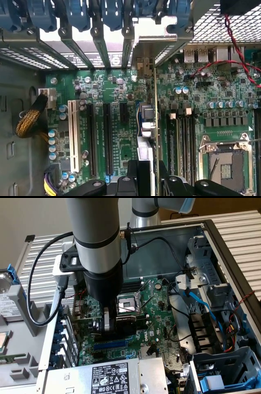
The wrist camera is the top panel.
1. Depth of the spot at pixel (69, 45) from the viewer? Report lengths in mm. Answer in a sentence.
The depth is 125 millimetres.
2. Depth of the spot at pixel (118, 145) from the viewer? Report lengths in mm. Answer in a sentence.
The depth is 221 millimetres.
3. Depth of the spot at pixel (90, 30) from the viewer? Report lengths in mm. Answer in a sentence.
The depth is 112 millimetres.
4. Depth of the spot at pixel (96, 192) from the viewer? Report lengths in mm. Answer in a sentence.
The depth is 92 millimetres.
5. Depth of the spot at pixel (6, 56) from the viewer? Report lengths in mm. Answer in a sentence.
The depth is 142 millimetres.
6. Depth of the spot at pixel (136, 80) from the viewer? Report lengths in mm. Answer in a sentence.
The depth is 224 millimetres.
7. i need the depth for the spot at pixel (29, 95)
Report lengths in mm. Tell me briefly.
Estimated at 193 millimetres.
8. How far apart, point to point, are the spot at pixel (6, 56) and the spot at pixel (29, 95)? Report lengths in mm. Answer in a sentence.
That's roughly 60 millimetres.
